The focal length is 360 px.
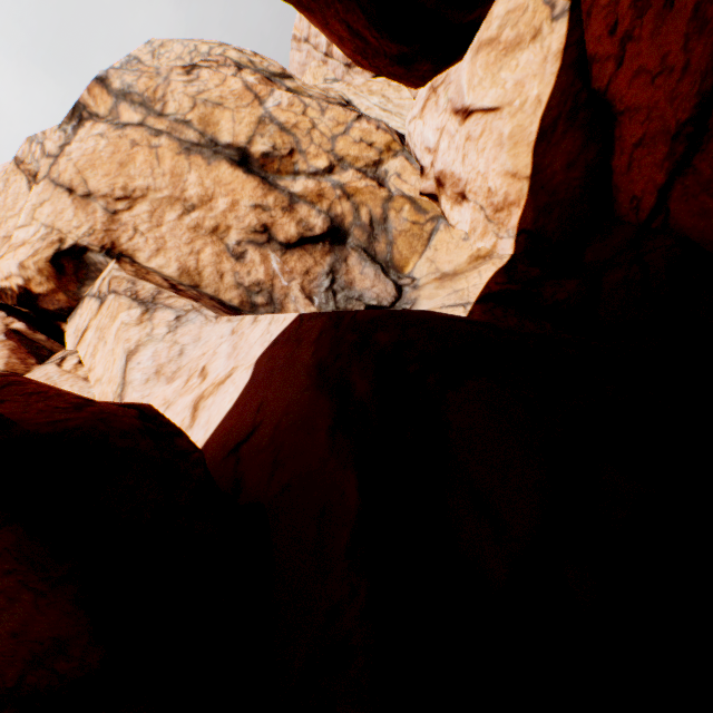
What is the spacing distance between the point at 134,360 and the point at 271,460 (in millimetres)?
7185

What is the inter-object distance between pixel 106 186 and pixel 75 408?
1647 cm

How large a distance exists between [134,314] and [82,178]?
8.59 metres

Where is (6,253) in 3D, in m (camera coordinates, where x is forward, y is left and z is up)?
(13.92, 13.68, 4.02)

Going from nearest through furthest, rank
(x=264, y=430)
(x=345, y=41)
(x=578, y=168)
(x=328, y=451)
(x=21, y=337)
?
(x=328, y=451) → (x=264, y=430) → (x=345, y=41) → (x=578, y=168) → (x=21, y=337)

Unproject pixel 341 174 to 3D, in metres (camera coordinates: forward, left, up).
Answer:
(16.16, 0.68, 8.25)

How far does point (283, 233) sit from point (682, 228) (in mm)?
13290

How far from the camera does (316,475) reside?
3.74 meters

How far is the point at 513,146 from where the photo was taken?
12.2 metres

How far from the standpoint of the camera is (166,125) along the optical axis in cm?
1574

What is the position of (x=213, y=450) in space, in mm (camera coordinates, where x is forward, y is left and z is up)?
(5242, 2105, -1384)

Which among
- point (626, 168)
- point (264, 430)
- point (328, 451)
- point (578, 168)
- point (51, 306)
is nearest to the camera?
point (328, 451)

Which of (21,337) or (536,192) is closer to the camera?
(536,192)

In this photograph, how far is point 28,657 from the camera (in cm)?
228

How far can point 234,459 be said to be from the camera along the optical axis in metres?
4.78

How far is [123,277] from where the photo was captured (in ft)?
40.7

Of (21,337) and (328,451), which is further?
(21,337)

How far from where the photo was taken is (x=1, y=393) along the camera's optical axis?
271 centimetres

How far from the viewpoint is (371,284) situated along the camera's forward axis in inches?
631

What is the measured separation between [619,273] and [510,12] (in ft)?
31.5

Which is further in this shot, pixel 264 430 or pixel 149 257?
pixel 149 257

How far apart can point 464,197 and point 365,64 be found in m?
9.58

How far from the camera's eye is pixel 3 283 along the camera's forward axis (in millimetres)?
14305
